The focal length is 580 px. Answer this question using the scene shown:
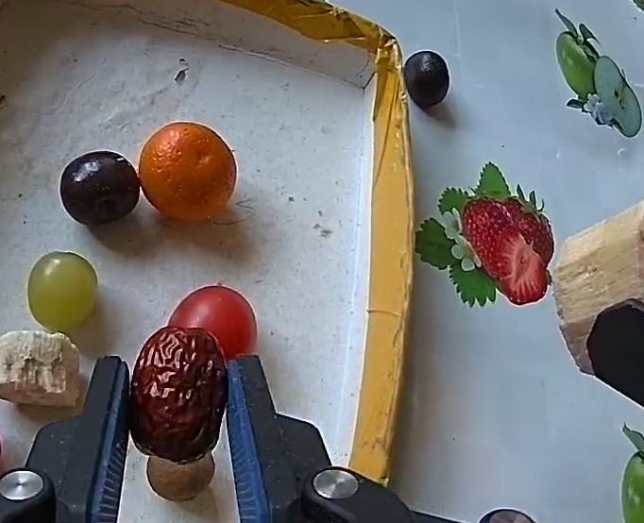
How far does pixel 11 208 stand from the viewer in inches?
7.57

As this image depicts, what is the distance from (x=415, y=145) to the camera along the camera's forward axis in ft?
0.915

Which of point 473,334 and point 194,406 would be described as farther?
point 473,334

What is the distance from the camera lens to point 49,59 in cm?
21.6

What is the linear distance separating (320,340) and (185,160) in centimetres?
8.4

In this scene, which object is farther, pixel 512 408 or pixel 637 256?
pixel 512 408

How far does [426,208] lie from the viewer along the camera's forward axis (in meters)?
0.268

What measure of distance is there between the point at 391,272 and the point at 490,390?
8.2 centimetres

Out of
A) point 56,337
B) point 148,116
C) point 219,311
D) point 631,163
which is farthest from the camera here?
point 631,163

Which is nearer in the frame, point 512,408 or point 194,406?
point 194,406

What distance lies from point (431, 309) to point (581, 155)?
16.3 centimetres

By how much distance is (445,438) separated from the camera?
0.750 feet

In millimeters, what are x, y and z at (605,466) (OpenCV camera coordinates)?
(145, 100, 251)

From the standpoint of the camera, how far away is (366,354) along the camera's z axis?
20.6 centimetres

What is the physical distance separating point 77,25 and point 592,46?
1.113ft

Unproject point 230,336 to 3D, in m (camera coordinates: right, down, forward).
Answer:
(-0.029, 0.024, 0.184)

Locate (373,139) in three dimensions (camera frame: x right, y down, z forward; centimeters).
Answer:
(2.3, -5.2, 24.9)

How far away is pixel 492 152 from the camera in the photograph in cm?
30.0

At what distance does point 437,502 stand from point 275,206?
5.39 inches

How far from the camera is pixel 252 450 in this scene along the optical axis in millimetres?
93

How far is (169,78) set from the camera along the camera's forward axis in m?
0.237

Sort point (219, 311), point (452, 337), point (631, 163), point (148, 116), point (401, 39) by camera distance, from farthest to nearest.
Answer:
point (631, 163)
point (401, 39)
point (452, 337)
point (148, 116)
point (219, 311)

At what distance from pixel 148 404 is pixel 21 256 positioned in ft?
0.360
